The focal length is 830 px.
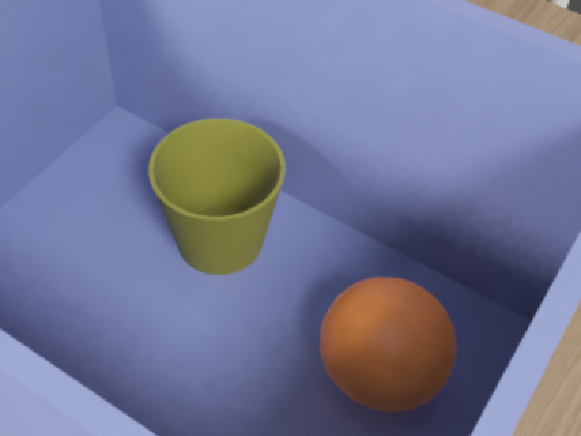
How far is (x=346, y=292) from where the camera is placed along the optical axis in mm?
510

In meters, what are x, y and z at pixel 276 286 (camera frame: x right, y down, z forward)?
(-0.010, 0.049, 0.589)

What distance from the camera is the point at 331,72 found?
0.53 m

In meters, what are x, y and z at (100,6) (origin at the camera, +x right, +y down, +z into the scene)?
(-0.143, -0.159, 0.614)

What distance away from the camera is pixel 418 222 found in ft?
1.90

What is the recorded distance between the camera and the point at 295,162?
61.0 centimetres

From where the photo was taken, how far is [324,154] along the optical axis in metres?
0.58

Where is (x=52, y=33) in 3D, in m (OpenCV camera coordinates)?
(-0.170, -0.131, 0.581)

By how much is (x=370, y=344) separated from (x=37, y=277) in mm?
253

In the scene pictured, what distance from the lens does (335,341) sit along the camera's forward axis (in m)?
0.49

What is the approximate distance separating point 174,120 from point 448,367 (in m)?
0.30

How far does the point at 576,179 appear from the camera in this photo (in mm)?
474

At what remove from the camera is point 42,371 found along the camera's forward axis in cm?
30.2

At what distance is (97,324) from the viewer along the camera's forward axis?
1.847 ft
